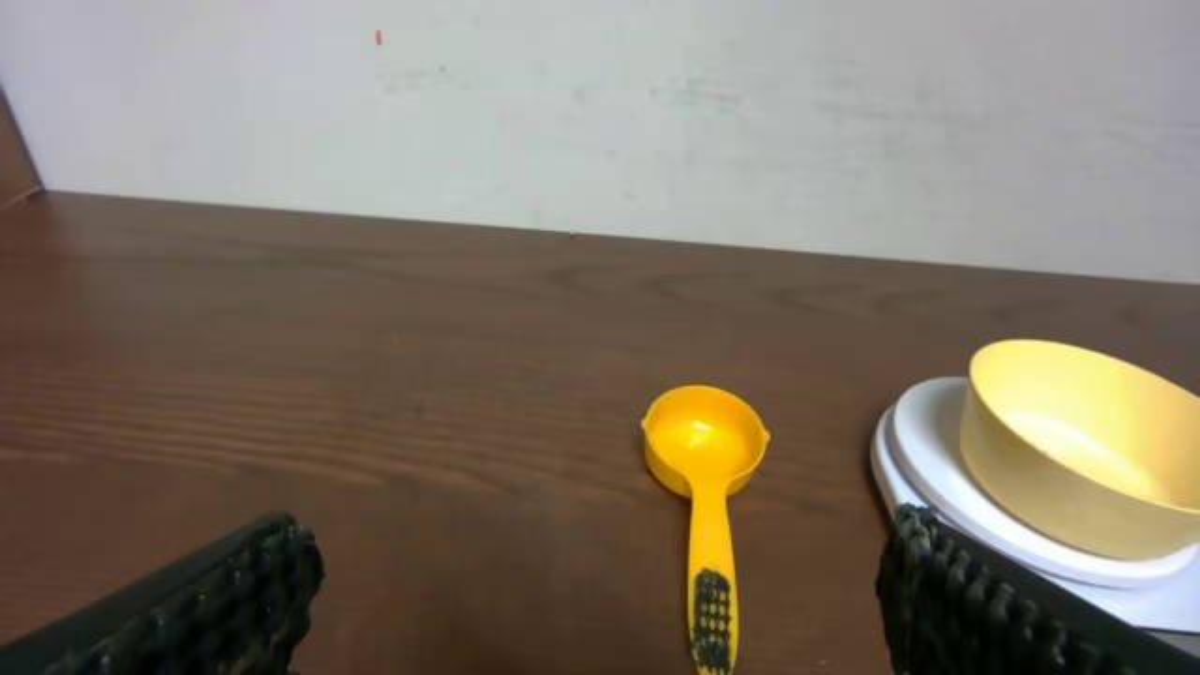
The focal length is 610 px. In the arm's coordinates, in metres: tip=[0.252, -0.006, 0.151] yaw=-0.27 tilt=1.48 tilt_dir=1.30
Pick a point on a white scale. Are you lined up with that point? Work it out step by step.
White scale: at (1144, 589)
Spot straight below the gripper: below the picture
Offset right in the picture ~ 0.248 m
Offset up in the picture ~ 0.105 m
Picture right, in the arm's axes = (cos(yaw), sin(yaw)) = (cos(-0.27), sin(-0.27)) = (0.964, -0.267)
Picture up, in the arm's axes = (-sin(yaw), cos(yaw)) = (0.267, 0.964)
Move = offset right * picture right + offset up * picture up = 0.248 * (0.964, -0.267) + 0.105 * (0.267, 0.964) = (0.267, 0.035) m
New position = tip + move = (0.252, -0.006) + (0.267, 0.035) = (0.519, 0.029) m
Length of the move = sqrt(0.267**2 + 0.035**2) = 0.269 m
Lined up (within 0.02 m)? 0.269 >= 0.02, so no
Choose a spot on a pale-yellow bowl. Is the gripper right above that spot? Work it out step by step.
Pale-yellow bowl: at (1080, 428)
Spot straight below the gripper: below the picture
Offset right in the picture ~ 0.267 m
Offset up in the picture ~ 0.190 m
Picture right, in the arm's axes = (cos(yaw), sin(yaw)) = (cos(-0.27), sin(-0.27)) = (0.964, -0.267)
Picture up, in the arm's axes = (-sin(yaw), cos(yaw)) = (0.267, 0.964)
Move = offset right * picture right + offset up * picture up = 0.267 * (0.964, -0.267) + 0.190 * (0.267, 0.964) = (0.308, 0.112) m
New position = tip + move = (0.252, -0.006) + (0.308, 0.112) = (0.560, 0.106) m
Length of the move = sqrt(0.308**2 + 0.112**2) = 0.328 m
Lined up (within 0.02 m)? 0.328 >= 0.02, so no
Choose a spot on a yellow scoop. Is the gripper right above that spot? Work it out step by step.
Yellow scoop: at (705, 434)
Spot straight below the gripper: below the picture
Offset right in the picture ~ 0.068 m
Offset up in the picture ~ 0.199 m
Picture right, in the arm's axes = (cos(yaw), sin(yaw)) = (cos(-0.27), sin(-0.27)) = (0.964, -0.267)
Picture up, in the arm's axes = (-sin(yaw), cos(yaw)) = (0.267, 0.964)
Move = offset right * picture right + offset up * picture up = 0.068 * (0.964, -0.267) + 0.199 * (0.267, 0.964) = (0.119, 0.174) m
New position = tip + move = (0.252, -0.006) + (0.119, 0.174) = (0.371, 0.168) m
Length of the move = sqrt(0.119**2 + 0.174**2) = 0.211 m
Lined up (within 0.02 m)? 0.211 >= 0.02, so no
